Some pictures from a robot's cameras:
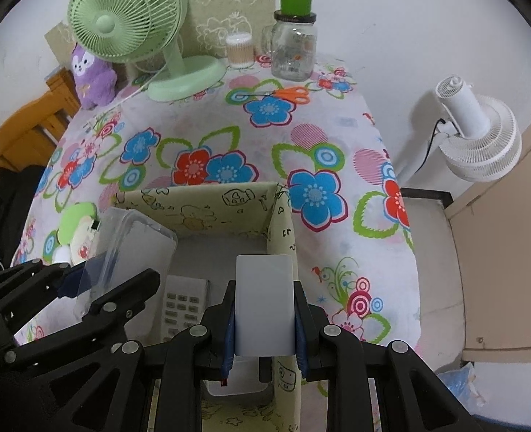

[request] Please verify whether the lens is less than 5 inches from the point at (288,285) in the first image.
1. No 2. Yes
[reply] 2
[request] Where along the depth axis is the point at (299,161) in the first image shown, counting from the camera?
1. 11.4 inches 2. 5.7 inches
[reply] 1
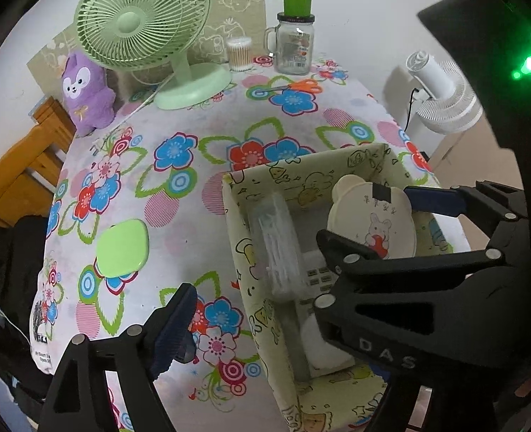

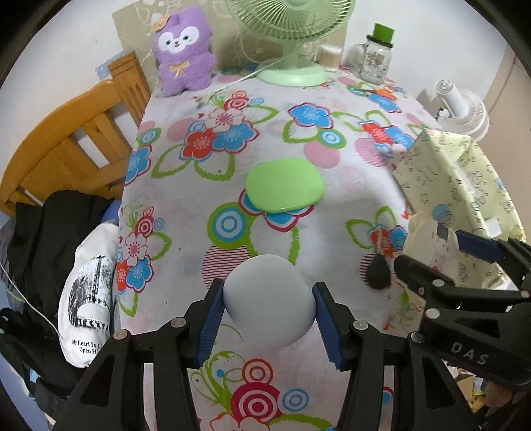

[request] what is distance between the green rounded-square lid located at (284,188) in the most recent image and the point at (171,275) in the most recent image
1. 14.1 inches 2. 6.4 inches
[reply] 2
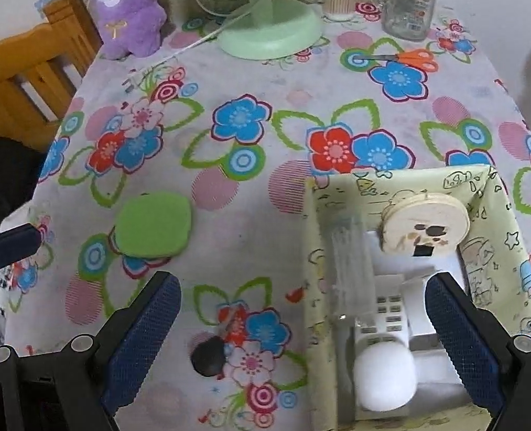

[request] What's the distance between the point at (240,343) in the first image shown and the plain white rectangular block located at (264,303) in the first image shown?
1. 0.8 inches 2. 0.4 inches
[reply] 1
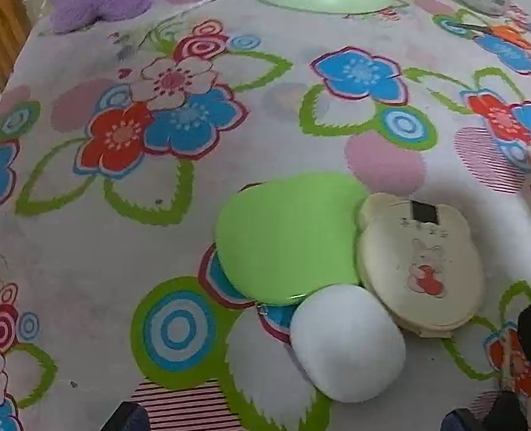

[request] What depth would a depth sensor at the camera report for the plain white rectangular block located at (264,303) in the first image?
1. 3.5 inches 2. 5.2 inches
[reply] 1
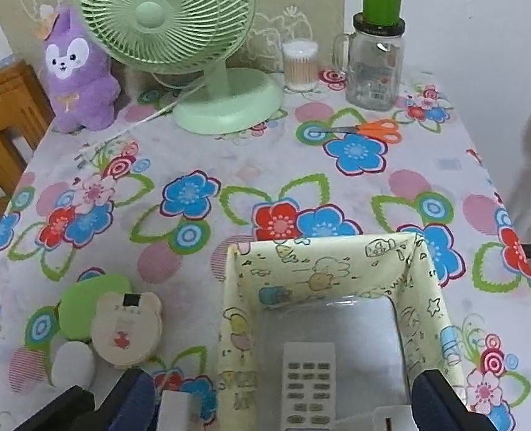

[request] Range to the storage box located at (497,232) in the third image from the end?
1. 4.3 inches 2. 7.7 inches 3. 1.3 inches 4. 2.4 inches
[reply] 2
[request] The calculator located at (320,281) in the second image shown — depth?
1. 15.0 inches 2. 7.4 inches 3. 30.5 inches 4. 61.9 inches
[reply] 2
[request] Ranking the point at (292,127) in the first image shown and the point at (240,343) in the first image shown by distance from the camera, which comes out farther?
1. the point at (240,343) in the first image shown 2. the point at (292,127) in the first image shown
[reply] 2
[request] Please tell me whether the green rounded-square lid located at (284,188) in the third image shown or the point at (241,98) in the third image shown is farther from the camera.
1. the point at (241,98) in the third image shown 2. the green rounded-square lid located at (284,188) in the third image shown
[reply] 1
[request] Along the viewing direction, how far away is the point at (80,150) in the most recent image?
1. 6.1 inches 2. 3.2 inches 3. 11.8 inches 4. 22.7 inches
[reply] 4
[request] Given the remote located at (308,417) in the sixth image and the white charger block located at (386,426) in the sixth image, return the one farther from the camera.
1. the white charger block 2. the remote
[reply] 2
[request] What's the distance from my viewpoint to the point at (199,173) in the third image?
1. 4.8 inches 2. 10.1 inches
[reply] 2
